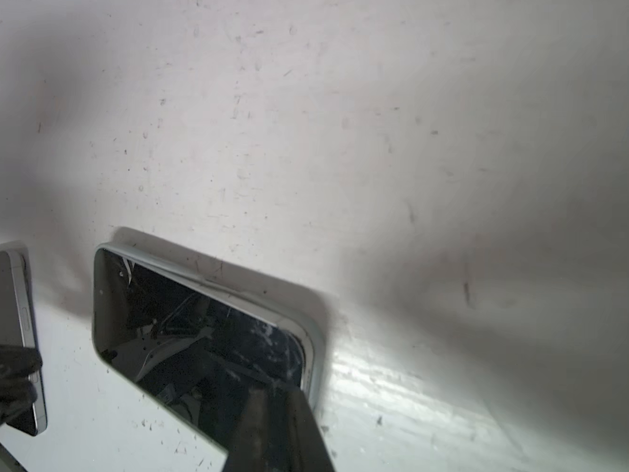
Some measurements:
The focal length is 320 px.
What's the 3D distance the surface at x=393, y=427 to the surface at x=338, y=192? Somewhere around 8.8 cm.
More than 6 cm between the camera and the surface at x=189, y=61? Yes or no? Yes.
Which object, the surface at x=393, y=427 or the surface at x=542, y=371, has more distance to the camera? Farther: the surface at x=393, y=427
